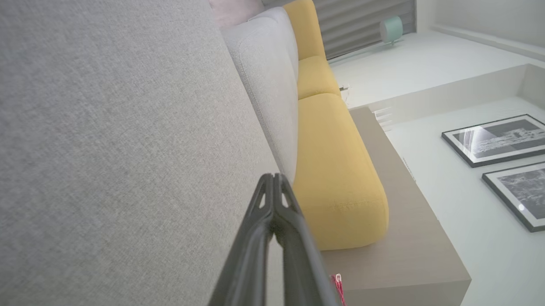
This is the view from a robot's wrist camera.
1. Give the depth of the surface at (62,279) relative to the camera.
10.5cm
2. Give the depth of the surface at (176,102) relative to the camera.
21.0cm
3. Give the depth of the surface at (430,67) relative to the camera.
211.5cm
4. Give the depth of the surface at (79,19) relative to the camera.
13.8cm
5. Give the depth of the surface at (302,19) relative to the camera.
258.5cm
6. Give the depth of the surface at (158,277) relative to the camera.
15.3cm
